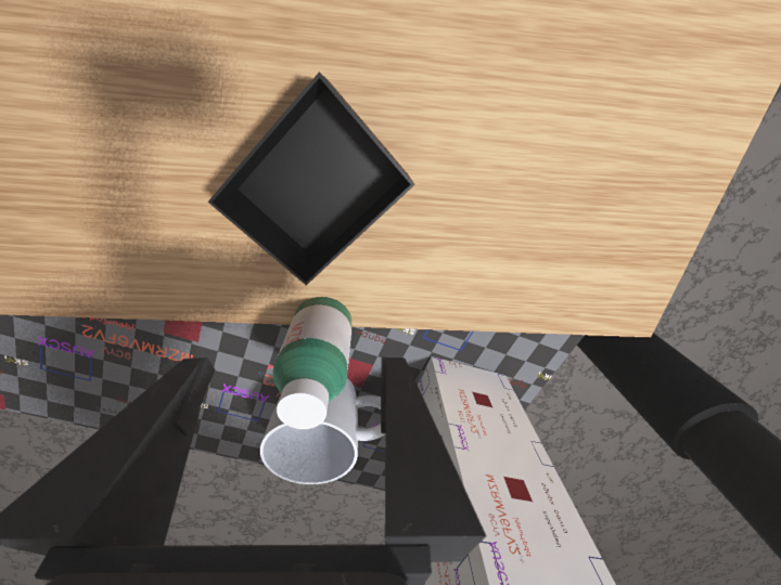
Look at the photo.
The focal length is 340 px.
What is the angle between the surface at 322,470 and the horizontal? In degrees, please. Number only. 89
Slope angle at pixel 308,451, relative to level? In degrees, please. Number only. 87
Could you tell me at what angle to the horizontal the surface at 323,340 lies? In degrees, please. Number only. 90
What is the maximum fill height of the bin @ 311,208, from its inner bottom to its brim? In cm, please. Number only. 4.4
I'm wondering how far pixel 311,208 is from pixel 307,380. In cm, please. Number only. 12.5
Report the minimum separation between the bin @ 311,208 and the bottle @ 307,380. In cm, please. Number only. 3.2
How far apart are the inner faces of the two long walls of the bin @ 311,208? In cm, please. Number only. 7.4
